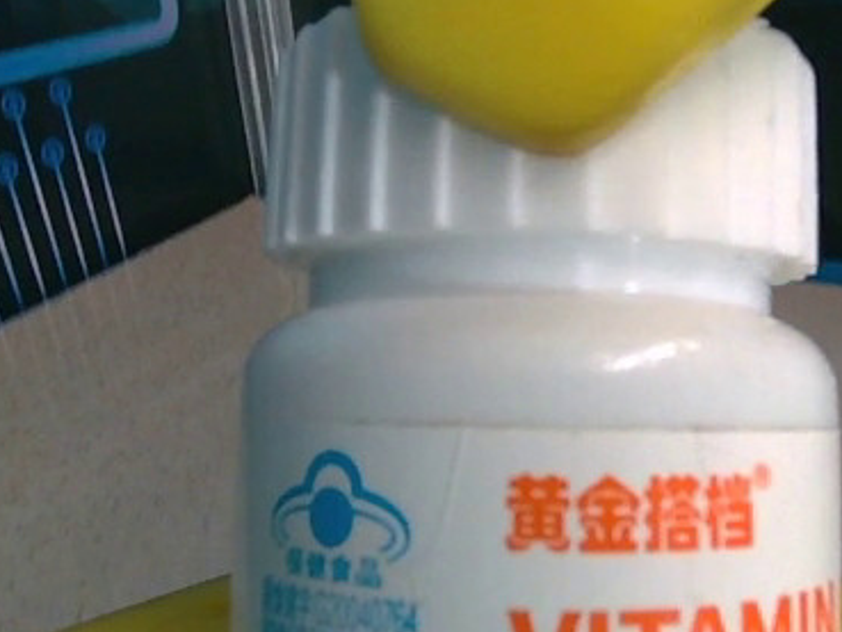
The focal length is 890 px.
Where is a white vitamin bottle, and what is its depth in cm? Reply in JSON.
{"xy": [539, 491], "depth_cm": 4.9}
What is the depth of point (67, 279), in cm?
63.7
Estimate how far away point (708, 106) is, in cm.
5.7
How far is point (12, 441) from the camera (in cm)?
45.1
